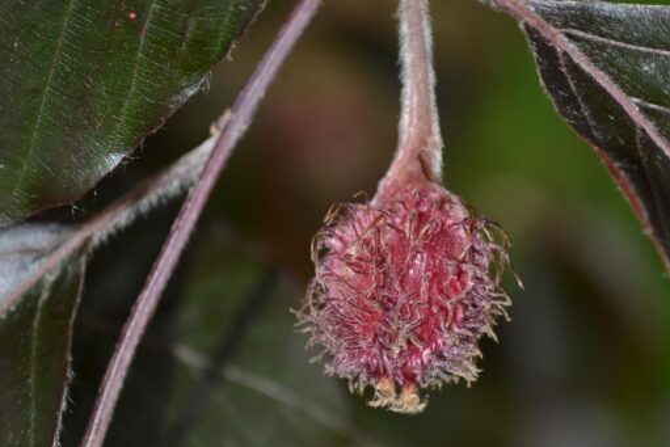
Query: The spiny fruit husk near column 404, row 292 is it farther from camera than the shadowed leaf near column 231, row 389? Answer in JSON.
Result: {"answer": false}
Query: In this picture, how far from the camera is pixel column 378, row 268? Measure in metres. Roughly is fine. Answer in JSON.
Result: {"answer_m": 0.14}
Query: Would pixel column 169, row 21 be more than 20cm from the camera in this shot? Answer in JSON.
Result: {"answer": false}
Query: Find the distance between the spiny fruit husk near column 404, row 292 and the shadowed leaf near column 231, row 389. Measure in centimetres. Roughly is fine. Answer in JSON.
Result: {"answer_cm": 5}
